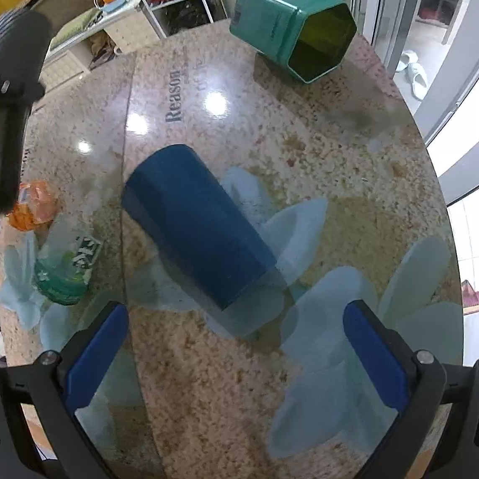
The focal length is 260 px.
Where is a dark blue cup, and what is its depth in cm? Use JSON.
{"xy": [172, 195], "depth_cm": 16.8}
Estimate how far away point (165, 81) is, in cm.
28.4
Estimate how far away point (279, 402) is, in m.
0.19
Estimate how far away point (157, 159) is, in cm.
17.2
